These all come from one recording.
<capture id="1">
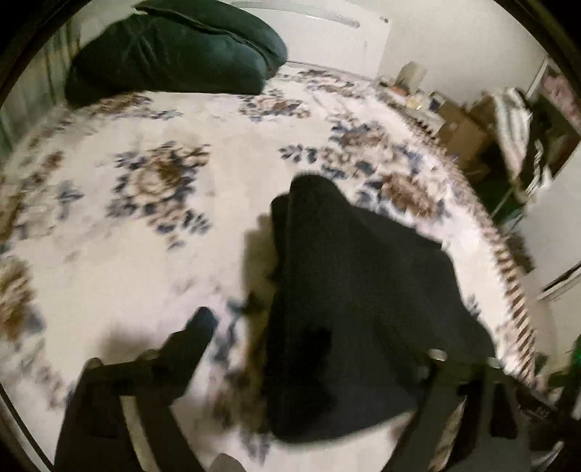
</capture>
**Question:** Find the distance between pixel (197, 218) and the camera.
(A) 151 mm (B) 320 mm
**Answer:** B

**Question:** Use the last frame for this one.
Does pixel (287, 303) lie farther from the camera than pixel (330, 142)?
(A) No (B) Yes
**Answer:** A

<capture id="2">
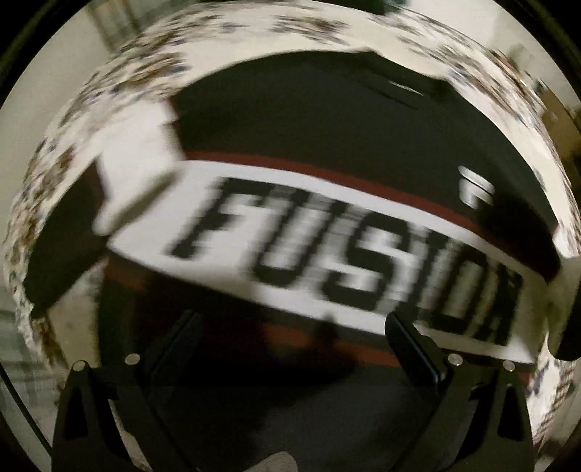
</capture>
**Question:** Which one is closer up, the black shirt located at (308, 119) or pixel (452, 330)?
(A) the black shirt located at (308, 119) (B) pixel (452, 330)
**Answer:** B

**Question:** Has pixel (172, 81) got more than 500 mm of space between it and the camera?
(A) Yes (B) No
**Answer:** B

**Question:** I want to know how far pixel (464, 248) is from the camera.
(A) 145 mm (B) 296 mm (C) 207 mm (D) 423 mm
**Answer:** C

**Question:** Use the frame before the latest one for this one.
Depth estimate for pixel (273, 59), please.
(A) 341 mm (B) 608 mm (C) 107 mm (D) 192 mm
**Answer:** B

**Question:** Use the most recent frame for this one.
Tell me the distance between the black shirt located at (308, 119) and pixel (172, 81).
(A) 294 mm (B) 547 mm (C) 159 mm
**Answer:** A

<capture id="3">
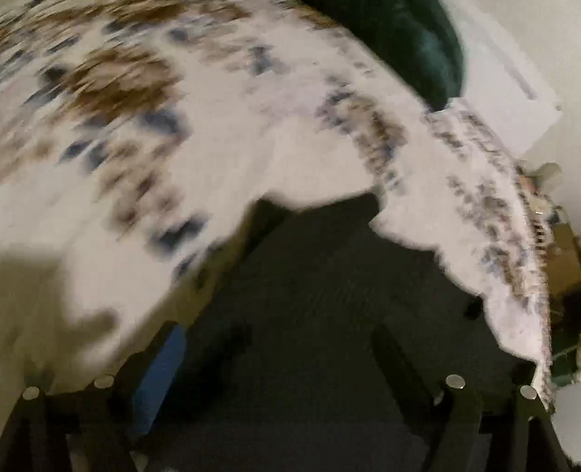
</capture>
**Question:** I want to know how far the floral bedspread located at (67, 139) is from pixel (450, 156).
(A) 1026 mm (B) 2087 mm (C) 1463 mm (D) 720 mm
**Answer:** D

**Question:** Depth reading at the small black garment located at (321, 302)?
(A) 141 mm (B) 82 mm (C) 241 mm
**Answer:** C

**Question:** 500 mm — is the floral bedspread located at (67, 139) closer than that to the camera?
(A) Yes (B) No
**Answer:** A

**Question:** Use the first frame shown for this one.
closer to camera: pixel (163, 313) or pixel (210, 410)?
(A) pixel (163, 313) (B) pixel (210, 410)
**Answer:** B

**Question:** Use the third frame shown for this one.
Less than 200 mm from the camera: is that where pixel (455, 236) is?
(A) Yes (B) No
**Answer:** B

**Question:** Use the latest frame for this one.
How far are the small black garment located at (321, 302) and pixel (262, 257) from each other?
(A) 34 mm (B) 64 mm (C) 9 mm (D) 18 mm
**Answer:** B

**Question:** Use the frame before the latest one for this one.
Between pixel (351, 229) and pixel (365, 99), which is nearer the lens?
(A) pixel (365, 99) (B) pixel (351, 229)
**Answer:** B

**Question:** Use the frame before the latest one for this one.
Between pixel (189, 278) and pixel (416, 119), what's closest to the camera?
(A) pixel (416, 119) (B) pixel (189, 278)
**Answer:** B

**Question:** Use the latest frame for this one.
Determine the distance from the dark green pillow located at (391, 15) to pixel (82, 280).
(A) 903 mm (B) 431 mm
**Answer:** A

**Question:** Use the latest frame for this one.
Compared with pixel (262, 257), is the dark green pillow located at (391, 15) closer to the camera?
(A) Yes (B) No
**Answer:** B

